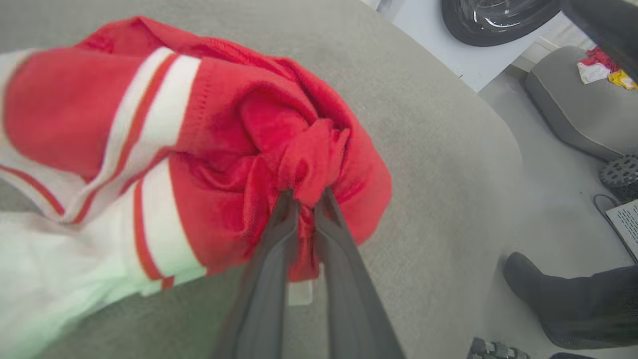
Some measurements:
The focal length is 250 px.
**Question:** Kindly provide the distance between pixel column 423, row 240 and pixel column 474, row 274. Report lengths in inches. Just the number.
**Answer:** 2.4

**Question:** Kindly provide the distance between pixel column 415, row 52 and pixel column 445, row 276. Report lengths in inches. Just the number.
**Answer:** 13.1

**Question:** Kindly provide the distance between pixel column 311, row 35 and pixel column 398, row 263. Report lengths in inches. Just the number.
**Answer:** 10.3

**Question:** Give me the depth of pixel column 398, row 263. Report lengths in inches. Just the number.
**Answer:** 7.1

